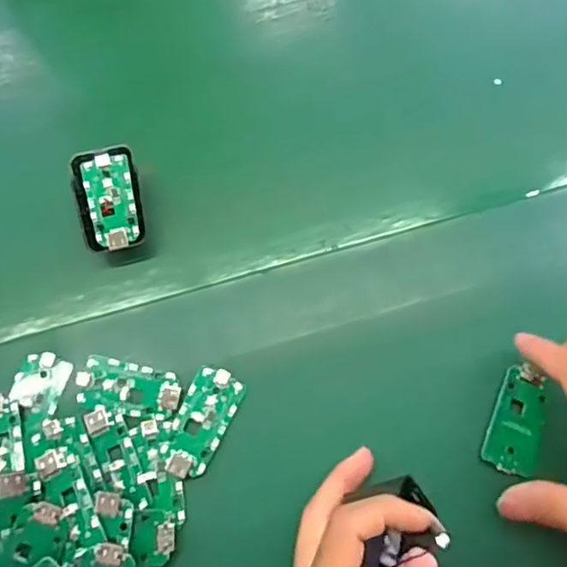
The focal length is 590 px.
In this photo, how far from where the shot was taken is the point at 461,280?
0.399 meters

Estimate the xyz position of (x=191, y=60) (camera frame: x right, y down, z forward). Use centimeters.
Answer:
(-10.4, -25.3, 65.3)

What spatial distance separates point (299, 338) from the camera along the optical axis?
0.389m

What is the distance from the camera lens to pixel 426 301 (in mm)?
394

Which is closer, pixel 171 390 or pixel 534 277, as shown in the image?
pixel 171 390

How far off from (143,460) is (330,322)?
5.55 inches

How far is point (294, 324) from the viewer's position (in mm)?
389

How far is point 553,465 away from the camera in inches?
14.29

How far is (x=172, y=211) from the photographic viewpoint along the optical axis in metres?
0.685

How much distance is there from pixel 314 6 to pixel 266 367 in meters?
0.462

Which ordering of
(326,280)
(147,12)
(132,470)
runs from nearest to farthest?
(132,470)
(326,280)
(147,12)

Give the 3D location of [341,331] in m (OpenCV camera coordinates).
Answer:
(0.038, 0.031, 0.392)

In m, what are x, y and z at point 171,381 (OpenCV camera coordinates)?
(-0.069, 0.059, 0.374)

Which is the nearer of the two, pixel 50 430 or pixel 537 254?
pixel 50 430

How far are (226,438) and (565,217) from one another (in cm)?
27.4

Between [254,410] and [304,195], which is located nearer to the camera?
[254,410]

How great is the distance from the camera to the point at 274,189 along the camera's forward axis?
73.1cm

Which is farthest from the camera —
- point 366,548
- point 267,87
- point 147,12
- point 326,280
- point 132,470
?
point 267,87

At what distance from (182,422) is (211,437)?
0.063ft

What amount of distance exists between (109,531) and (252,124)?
0.488 meters

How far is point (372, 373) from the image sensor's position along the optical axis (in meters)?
0.389

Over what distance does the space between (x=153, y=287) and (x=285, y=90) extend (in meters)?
0.383

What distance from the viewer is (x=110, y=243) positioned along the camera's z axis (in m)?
0.395
